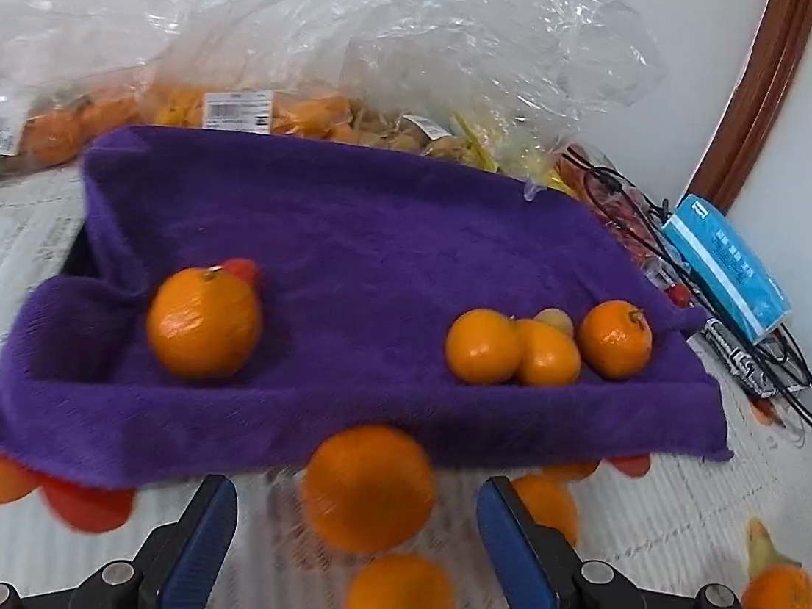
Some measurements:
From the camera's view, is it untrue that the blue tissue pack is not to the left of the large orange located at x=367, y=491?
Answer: no
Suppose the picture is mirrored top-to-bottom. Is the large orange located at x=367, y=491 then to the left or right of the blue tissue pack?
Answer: left
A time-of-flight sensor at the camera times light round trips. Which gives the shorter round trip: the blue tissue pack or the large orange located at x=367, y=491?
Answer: the large orange
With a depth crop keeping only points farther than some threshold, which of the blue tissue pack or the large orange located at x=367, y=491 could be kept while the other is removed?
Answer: the blue tissue pack
